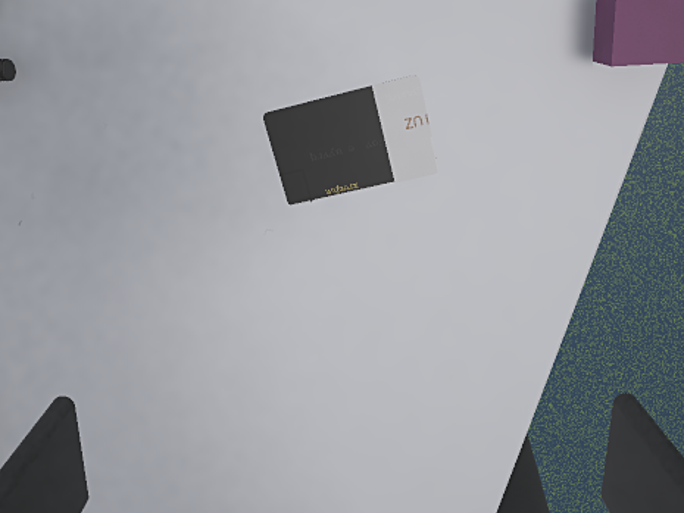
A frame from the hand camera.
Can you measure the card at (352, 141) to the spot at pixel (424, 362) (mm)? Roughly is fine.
140

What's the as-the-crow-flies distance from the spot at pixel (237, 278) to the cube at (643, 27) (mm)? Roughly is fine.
247

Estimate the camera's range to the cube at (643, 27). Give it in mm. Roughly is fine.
283

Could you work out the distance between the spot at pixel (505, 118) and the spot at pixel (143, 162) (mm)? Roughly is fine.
201

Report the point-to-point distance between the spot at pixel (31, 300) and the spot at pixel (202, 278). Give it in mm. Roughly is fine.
113

